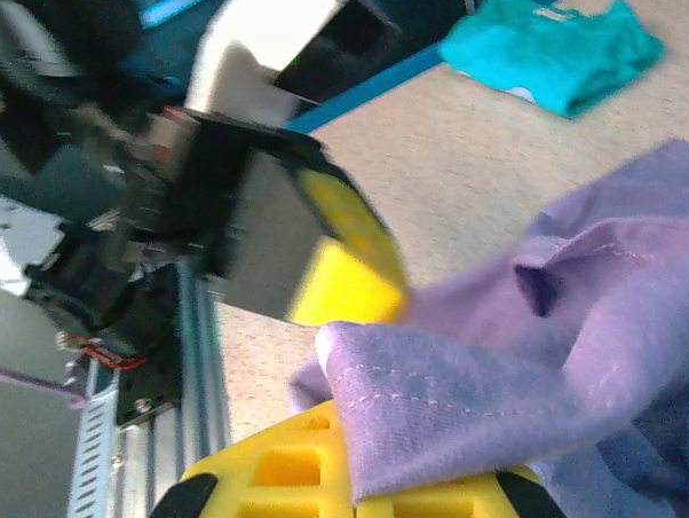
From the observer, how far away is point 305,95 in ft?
0.58

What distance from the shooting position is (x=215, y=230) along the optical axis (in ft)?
0.57

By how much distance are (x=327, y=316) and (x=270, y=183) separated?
5.0 cm

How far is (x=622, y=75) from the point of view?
1.484ft

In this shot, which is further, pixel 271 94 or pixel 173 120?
pixel 271 94

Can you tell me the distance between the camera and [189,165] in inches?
5.94

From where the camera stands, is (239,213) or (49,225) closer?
(239,213)

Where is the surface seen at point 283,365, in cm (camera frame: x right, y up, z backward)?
(-5.6, -9.6, -40.8)

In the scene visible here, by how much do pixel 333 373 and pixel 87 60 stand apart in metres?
0.17

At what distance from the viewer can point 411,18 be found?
0.66 m

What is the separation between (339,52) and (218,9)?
1.694 feet

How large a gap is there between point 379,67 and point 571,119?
32.7 centimetres

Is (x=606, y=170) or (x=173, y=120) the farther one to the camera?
(x=606, y=170)

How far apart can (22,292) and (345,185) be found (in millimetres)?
332

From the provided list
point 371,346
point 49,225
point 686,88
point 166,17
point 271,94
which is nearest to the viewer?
point 371,346

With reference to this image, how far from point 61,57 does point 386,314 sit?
0.16 meters

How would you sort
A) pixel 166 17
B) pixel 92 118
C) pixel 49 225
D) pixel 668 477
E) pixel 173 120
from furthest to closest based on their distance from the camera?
1. pixel 166 17
2. pixel 49 225
3. pixel 668 477
4. pixel 92 118
5. pixel 173 120

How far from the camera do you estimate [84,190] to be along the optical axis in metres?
0.69

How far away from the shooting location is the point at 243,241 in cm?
16.5

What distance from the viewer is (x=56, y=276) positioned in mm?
377

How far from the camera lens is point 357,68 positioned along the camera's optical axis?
177 mm

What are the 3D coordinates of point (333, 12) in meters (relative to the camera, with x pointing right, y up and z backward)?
(-0.004, 0.080, -0.145)

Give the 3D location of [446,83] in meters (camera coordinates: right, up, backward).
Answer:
(0.138, 0.237, -0.600)
